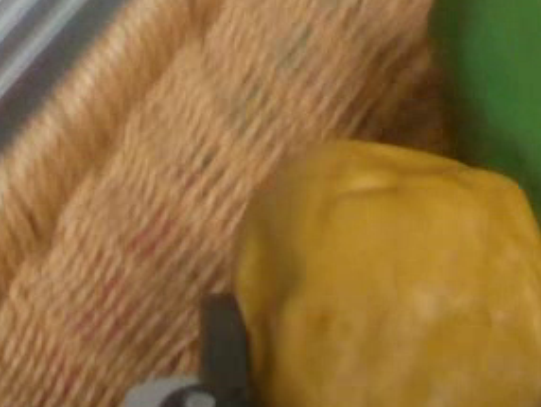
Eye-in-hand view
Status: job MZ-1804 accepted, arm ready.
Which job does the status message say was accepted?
Job MZ-1804
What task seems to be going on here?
The robot seems to be picking something up from a woven surface or putting it down there.
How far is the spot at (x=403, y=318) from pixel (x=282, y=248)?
Approximately 2.4 cm.
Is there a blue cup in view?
No, there is no blue cup in view.
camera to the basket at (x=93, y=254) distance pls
Looks like 28.7 cm.
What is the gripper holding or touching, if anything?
It seems to be touching or gripping a rounded, dark yellow object.
